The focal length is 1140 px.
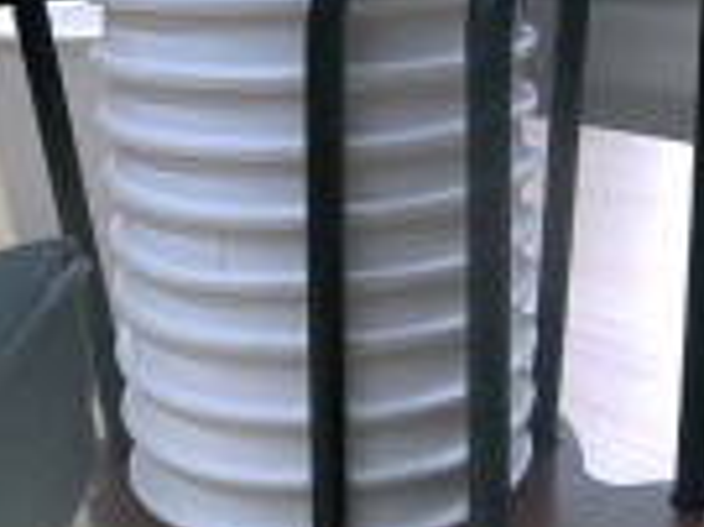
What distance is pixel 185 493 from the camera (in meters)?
0.22

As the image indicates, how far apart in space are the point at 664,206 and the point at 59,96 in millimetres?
296

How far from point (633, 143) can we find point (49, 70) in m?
0.38

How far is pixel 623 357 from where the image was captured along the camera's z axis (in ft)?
1.07

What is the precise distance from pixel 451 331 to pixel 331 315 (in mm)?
25

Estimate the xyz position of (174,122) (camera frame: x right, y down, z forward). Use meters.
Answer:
(-0.030, -0.024, 0.194)

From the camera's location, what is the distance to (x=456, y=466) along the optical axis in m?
0.21

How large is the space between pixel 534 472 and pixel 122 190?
0.10 meters

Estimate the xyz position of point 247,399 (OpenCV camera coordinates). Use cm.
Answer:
(-1.8, 2.4, 20.5)

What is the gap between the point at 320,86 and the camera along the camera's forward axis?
17.6 centimetres

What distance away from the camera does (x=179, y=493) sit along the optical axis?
0.723 feet

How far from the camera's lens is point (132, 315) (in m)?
0.22

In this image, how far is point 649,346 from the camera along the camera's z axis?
1.090ft

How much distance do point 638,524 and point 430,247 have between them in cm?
7.2

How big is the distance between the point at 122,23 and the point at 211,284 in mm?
47

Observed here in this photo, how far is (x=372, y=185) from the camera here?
192mm

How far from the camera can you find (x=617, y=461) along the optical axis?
0.885ft

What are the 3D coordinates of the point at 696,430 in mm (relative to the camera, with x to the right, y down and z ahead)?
(68, 33, 221)
